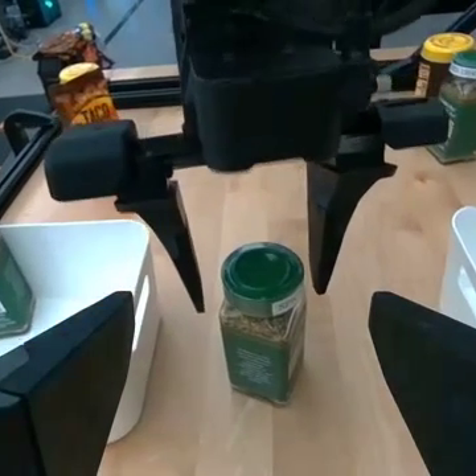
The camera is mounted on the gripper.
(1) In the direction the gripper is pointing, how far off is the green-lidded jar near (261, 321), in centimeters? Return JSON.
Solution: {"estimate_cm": 10.7}
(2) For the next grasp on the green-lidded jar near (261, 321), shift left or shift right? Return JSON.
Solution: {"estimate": "right"}
